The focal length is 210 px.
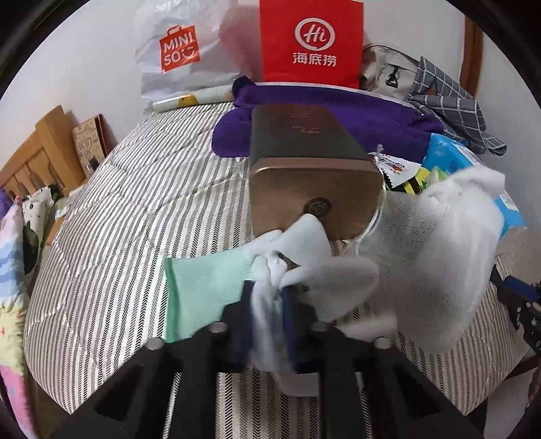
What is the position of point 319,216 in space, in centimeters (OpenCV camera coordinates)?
(3.3, -1.1, 13.0)

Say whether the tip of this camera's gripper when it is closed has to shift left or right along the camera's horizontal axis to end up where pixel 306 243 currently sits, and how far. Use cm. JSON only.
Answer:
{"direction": "right", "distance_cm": 2.4}

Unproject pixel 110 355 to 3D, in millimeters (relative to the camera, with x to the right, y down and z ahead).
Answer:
(-110, 85, 96)

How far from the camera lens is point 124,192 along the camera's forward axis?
199mm

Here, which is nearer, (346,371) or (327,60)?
(346,371)

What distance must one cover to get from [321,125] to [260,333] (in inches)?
5.63

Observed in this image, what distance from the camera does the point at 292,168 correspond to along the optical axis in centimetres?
10.3

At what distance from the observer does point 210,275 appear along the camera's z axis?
13.4 centimetres

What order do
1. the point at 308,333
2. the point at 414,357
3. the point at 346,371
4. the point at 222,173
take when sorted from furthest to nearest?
1. the point at 222,173
2. the point at 414,357
3. the point at 308,333
4. the point at 346,371

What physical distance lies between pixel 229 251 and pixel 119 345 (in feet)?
0.36

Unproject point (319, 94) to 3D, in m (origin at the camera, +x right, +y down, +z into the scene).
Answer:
(0.099, -0.268, 0.322)

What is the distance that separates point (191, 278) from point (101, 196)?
18.6 centimetres

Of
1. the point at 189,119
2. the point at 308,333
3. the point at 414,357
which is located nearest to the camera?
the point at 308,333

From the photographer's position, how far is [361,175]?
0.11 meters

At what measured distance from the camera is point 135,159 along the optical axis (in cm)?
24.3

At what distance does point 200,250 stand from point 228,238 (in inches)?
0.90

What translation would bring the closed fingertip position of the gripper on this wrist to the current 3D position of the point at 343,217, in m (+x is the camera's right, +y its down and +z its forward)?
(0.051, -0.046, 0.002)

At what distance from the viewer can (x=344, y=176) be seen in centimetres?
10.6

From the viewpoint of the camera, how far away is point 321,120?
145 millimetres

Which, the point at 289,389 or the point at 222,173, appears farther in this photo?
the point at 222,173

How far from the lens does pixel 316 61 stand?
327 millimetres

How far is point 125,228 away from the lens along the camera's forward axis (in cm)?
16.3

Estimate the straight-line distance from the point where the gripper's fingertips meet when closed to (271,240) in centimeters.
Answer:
3.1

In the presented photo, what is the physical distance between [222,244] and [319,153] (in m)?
0.09

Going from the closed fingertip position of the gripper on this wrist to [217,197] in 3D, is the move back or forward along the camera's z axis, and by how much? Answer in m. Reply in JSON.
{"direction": "forward", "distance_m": 0.054}

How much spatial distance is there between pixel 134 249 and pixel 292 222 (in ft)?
0.43
